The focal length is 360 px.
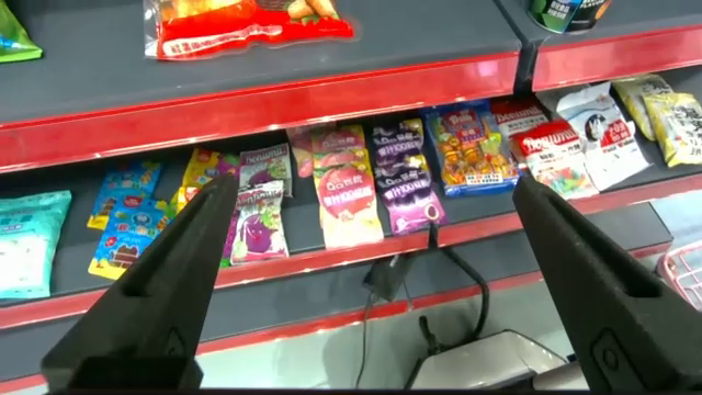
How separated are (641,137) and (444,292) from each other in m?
0.61

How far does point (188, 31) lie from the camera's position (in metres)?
0.33

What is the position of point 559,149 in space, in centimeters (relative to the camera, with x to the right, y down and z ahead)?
(43.3, -11.5, 72.8)

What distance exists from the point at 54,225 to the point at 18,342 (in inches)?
21.45

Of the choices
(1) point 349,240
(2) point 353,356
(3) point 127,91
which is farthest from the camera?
(2) point 353,356

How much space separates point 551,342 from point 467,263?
0.36m

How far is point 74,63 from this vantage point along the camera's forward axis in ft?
1.12

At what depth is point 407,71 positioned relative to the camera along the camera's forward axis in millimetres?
325

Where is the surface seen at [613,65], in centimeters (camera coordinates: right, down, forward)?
(26.9, -14.3, 35.9)

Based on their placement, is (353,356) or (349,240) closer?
(349,240)

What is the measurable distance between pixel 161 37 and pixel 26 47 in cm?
13.6

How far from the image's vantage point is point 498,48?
1.079 ft

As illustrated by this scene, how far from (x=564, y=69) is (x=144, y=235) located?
69.4cm

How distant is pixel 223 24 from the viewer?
1.064 feet

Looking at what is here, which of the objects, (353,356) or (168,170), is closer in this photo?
(168,170)

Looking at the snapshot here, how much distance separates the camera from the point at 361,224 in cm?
67.9

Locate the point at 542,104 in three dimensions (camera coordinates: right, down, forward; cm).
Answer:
(44.8, -23.4, 82.2)

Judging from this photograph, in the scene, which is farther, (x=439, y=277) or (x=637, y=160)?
(x=439, y=277)

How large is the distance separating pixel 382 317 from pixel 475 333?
0.28m

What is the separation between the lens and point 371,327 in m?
1.04

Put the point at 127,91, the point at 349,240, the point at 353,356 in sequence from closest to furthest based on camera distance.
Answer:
1. the point at 127,91
2. the point at 349,240
3. the point at 353,356

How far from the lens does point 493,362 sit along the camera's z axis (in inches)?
35.16

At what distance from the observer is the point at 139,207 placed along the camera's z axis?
2.247ft
